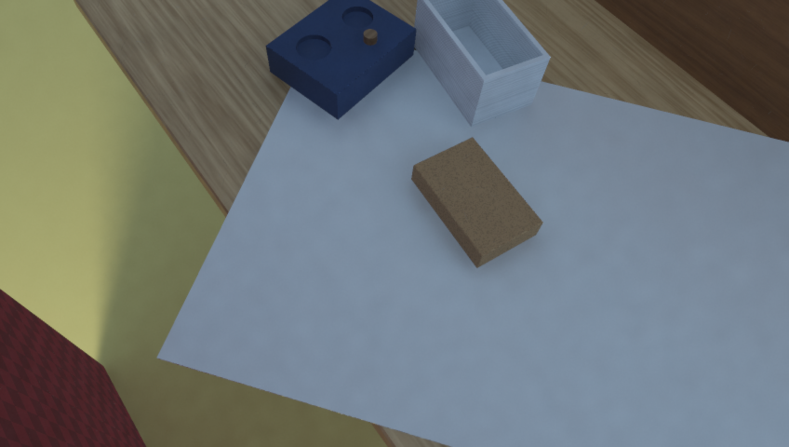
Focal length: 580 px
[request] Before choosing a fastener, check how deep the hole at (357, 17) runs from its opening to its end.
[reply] 7 mm
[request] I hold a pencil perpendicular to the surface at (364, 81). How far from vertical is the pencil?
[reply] 90°
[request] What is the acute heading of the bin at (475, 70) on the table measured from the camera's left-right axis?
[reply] 63°
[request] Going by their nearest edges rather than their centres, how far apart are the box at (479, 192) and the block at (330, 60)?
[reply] 104 mm
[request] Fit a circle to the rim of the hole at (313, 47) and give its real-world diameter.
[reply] 37 mm
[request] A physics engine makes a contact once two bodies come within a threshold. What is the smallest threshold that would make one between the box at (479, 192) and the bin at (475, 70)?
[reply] 33 mm
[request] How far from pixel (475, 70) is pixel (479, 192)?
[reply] 119 mm
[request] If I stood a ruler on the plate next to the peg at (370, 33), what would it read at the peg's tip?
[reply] 9 mm
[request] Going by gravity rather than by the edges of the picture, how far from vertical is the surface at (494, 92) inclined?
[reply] 0°
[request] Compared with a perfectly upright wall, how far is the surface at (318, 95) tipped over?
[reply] 0°
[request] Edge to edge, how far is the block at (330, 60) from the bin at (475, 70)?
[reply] 7 mm
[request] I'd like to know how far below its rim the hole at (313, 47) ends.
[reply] 6 mm
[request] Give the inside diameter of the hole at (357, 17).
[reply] 34 mm
